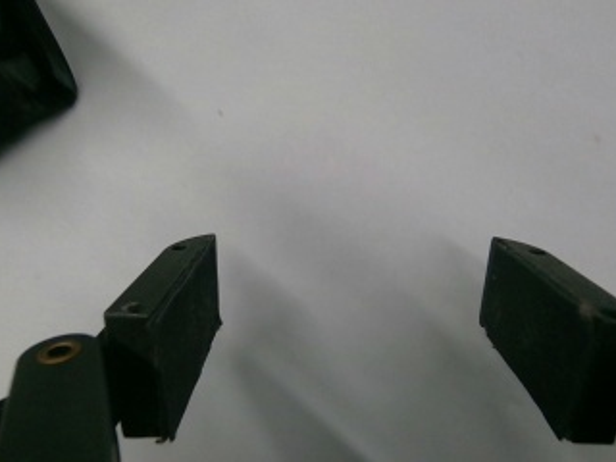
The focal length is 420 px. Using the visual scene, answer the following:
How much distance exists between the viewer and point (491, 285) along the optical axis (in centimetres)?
9.0

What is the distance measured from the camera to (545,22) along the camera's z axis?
0.561 feet

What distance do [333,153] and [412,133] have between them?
2.9cm

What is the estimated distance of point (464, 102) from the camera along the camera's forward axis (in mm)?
152

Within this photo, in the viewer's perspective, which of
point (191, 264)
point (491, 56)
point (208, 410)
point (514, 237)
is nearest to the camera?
point (191, 264)

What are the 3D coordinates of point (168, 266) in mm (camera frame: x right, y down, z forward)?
(-26, 7, 79)

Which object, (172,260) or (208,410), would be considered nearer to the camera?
(172,260)

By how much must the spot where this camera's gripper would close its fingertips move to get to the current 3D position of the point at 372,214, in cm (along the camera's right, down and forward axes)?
(1.1, -1.2, 2.0)

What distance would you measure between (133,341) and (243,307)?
0.057 metres

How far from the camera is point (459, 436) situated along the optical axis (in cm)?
10.5

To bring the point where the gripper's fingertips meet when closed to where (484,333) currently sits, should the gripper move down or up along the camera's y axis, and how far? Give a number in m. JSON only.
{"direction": "down", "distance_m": 0.022}

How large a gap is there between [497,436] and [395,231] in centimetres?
6.1

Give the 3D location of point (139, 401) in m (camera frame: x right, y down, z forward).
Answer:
(-0.027, 0.027, 0.066)

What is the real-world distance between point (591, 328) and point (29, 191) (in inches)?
6.18

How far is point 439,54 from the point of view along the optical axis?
163 mm

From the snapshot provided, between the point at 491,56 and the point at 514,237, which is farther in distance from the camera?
the point at 491,56

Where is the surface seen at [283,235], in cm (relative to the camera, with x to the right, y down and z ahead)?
(-0.7, 0.1, 12.9)

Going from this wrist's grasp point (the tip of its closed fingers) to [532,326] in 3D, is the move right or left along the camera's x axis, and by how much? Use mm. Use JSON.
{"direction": "right", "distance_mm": 32}

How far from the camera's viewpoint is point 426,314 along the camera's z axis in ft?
0.388

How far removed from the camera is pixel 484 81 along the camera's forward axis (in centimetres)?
15.7

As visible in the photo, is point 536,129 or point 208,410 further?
point 536,129

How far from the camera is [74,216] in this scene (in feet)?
0.438

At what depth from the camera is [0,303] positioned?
0.122m

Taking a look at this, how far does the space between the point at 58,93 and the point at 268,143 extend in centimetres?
7.6

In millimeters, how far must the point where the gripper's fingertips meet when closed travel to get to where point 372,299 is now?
18

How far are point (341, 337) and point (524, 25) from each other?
149 millimetres

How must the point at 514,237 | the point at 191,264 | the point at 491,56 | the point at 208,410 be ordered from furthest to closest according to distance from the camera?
the point at 491,56 → the point at 514,237 → the point at 208,410 → the point at 191,264
